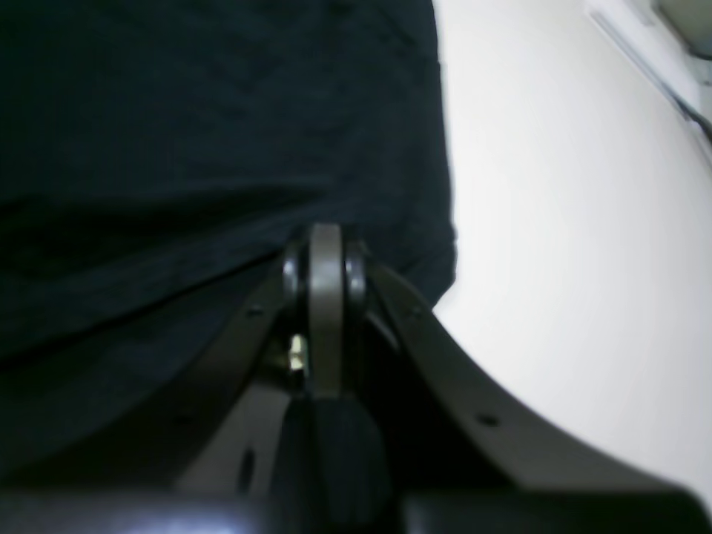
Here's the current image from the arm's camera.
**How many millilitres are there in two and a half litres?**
There are 2,500 millilitres in two and a half litres.

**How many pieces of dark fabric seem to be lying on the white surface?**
Just one

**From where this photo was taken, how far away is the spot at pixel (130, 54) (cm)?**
21.9 cm

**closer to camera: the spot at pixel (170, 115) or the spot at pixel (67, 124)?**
the spot at pixel (67, 124)

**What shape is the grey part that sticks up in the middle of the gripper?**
It is a narrow upright bar with straight sides.

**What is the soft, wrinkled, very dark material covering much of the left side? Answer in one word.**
Cloth

